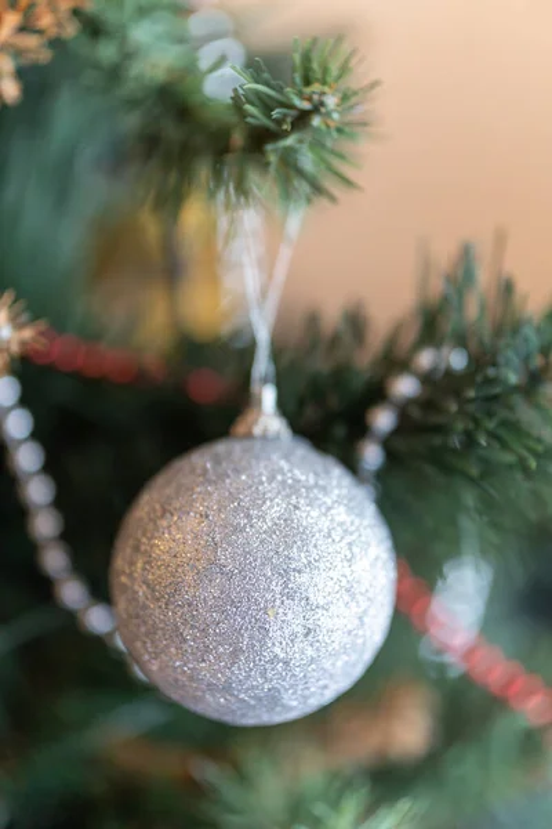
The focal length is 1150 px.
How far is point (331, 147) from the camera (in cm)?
23.5
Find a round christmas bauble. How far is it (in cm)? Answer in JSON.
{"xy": [254, 579], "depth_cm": 22.0}
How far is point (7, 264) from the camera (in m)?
0.321
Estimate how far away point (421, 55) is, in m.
0.390
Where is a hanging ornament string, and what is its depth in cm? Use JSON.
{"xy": [271, 296], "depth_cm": 26.5}
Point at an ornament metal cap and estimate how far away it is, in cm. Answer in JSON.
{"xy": [262, 416], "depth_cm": 25.3}
